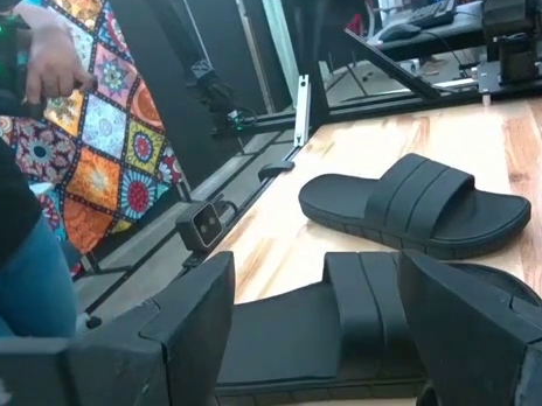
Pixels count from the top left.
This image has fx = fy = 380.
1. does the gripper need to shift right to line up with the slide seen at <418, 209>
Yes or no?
yes
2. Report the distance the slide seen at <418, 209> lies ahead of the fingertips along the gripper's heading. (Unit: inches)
8.6 in
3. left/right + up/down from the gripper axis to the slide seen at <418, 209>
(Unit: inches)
right by 4.4 in / down by 2.9 in
